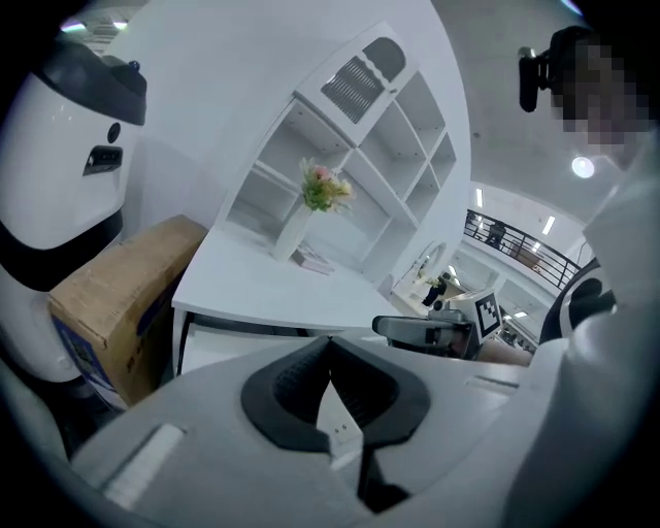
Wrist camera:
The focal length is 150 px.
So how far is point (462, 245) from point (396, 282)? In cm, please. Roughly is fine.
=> ~439 cm
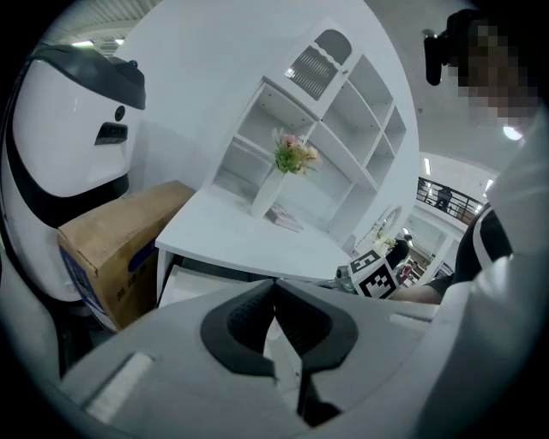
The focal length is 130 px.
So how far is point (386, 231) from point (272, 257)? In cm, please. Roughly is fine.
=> ~225 cm
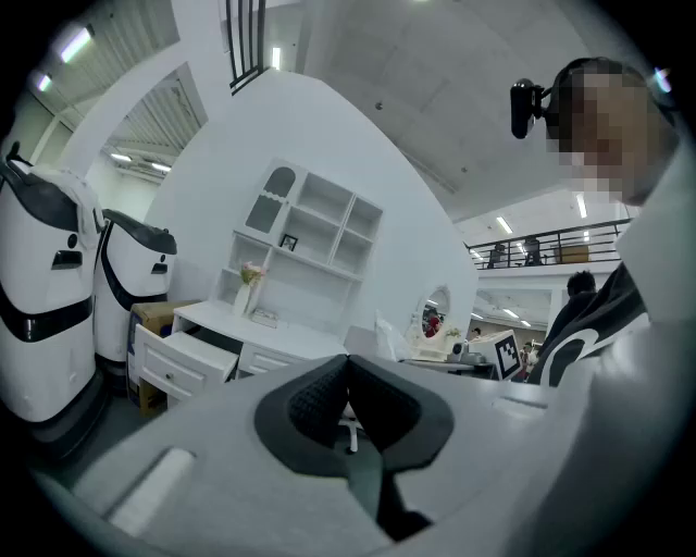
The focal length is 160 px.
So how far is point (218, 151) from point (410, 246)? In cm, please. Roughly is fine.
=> ~230 cm
